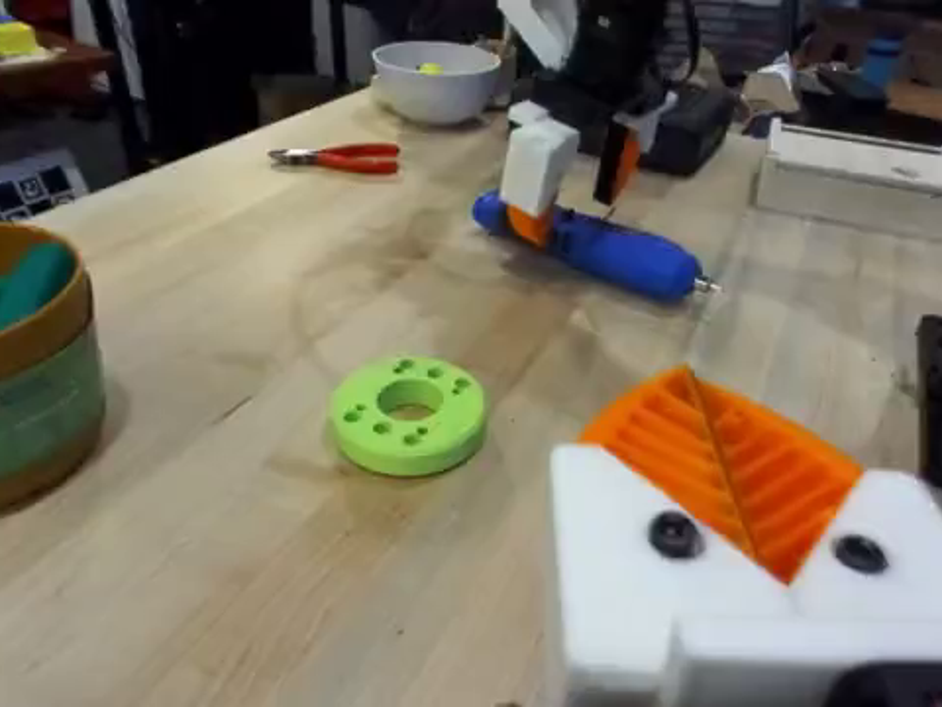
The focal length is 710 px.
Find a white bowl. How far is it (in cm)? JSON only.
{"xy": [440, 99], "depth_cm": 81.8}
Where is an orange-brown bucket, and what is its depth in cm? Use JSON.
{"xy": [0, 395], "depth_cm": 31.5}
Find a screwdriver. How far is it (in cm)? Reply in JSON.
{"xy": [611, 252], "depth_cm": 55.3}
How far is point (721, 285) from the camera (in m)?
0.591
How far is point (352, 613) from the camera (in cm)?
31.9
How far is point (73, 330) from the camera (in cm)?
34.0
